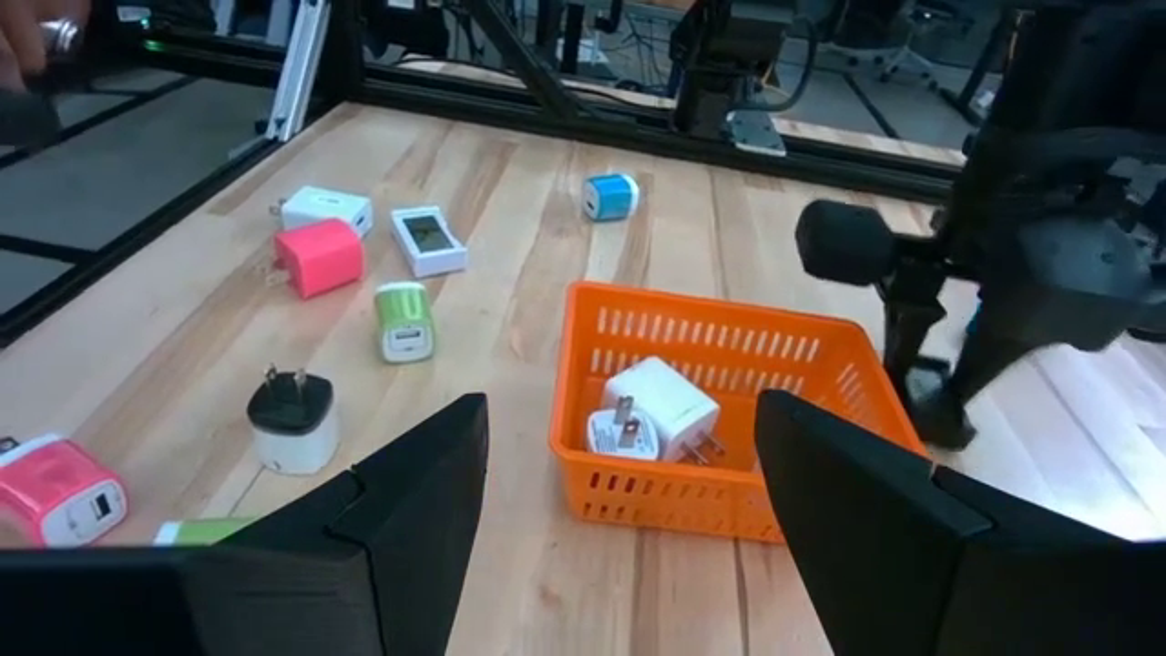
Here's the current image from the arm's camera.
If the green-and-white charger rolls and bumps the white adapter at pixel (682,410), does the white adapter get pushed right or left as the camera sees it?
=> right
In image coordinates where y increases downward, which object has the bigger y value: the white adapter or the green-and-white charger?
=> the white adapter
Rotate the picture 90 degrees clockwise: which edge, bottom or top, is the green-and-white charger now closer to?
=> top
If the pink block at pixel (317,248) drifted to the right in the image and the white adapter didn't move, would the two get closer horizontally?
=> yes
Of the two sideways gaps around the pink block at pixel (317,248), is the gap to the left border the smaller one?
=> yes
